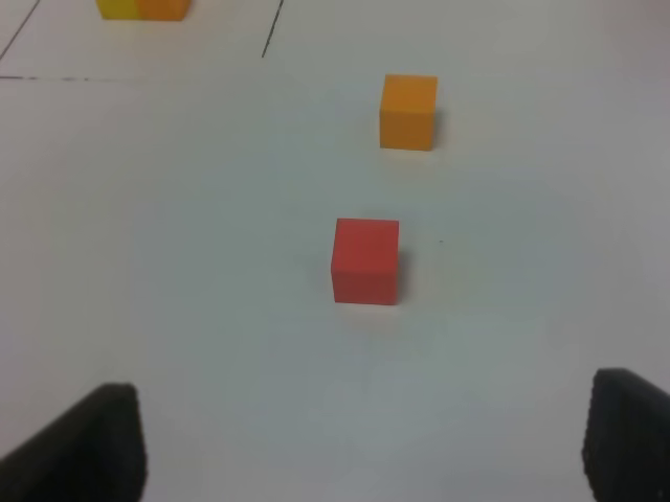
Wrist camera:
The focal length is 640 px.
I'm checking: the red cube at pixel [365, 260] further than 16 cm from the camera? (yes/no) yes
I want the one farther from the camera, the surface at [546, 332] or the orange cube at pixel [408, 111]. the orange cube at pixel [408, 111]
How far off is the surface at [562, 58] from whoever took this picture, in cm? about 56.9 cm
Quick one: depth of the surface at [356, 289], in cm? about 40.0 cm
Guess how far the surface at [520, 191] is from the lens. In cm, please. about 47.1 cm
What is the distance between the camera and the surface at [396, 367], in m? about 0.385 m
